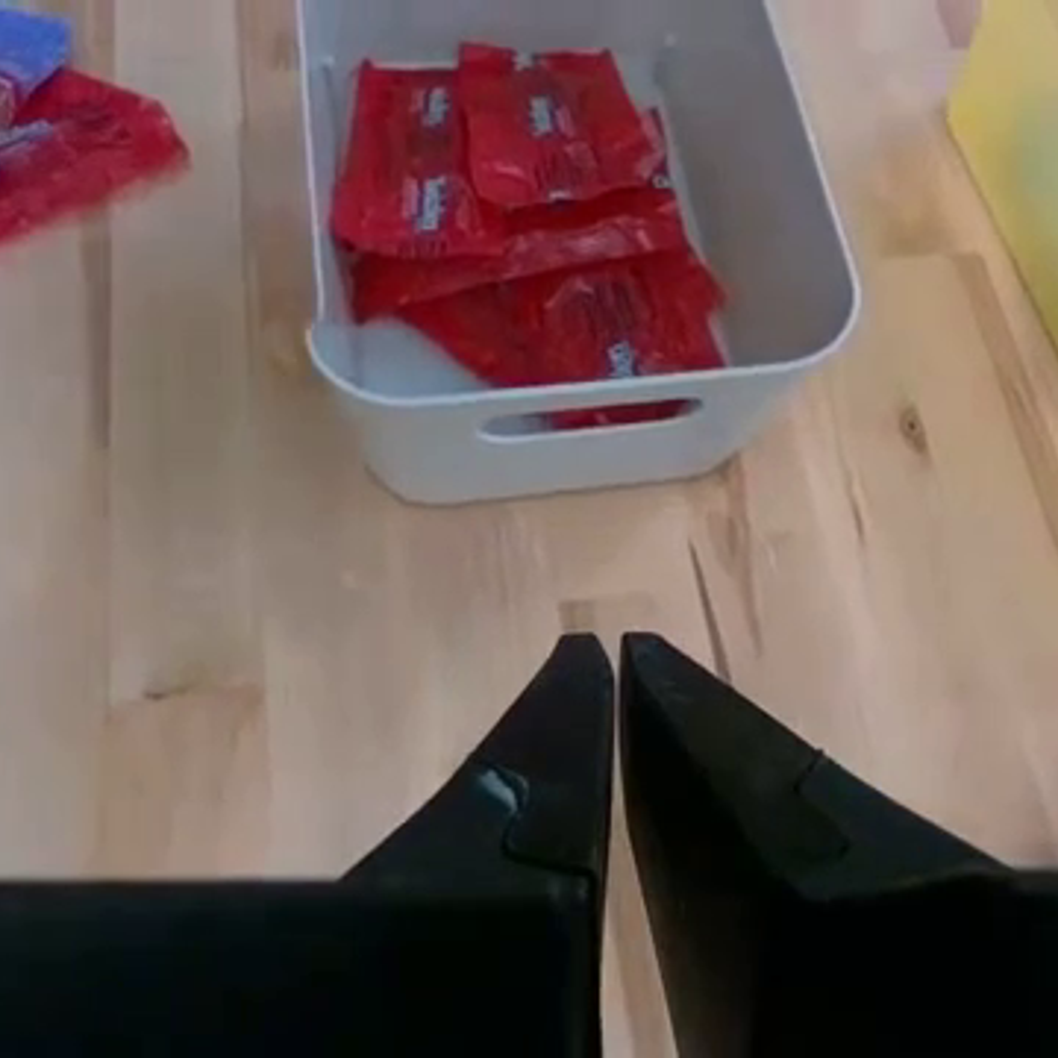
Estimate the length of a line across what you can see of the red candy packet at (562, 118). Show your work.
Physical size ≈ 5.6 cm
Edges: (468, 128), (638, 111)
Size in the image = √((638 − 468)² + (128 − 111)²) = 171 px
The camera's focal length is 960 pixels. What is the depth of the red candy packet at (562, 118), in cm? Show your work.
Distance = focal length × physical size ÷ size in the image = 960 × 5.6 ÷ 171 = 31.4 cm
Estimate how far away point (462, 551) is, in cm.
29.2
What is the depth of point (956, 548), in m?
0.30
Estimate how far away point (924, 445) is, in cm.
31.6
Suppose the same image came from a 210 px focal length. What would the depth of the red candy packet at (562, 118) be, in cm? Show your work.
Distance = focal length × physical size ÷ size in the image = 210 × 5.6 ÷ 171 = 6.9 cm
